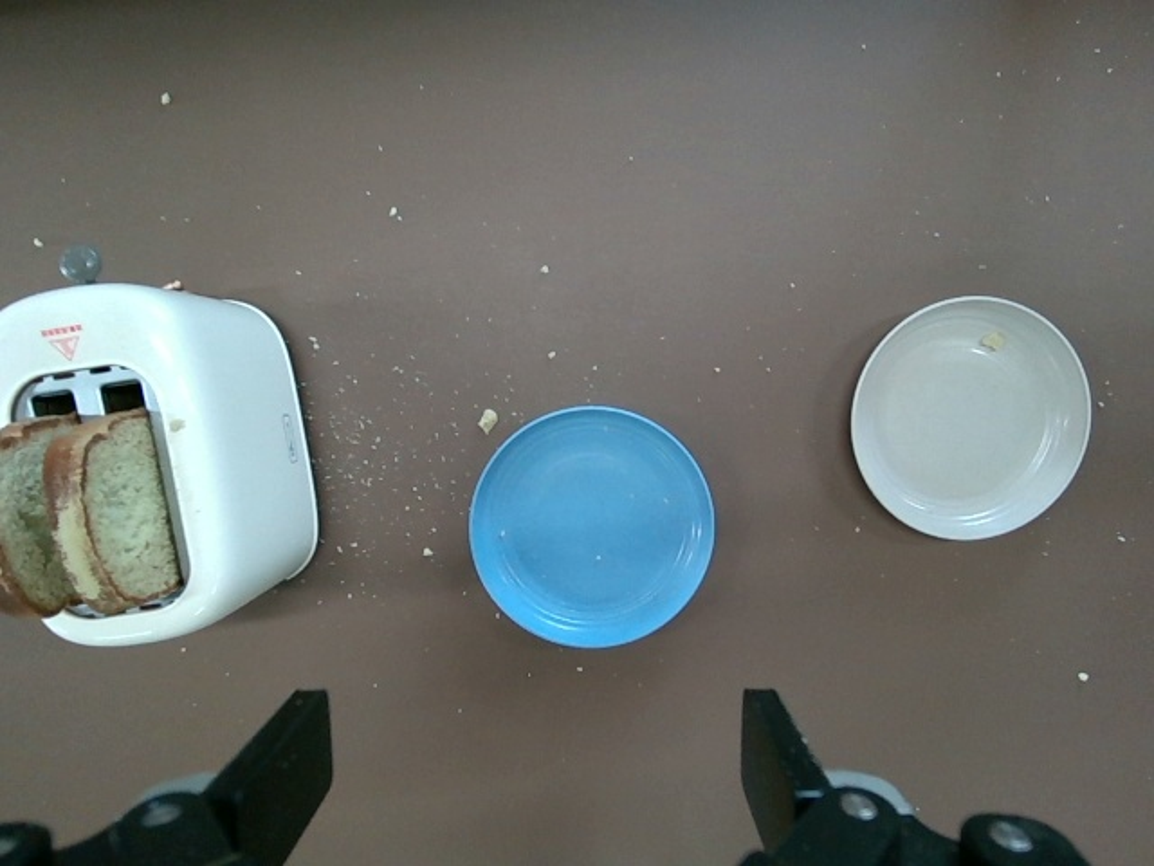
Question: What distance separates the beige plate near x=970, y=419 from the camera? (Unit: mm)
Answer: 573 millimetres

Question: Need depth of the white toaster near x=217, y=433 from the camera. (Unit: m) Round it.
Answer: 0.43 metres

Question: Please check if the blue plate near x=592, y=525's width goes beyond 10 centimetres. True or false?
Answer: true

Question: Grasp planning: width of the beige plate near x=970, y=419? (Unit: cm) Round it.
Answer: 19 centimetres

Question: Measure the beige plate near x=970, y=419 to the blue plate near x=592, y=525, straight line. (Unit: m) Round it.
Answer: 0.32 metres

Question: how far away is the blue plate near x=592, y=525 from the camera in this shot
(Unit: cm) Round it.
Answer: 58 centimetres

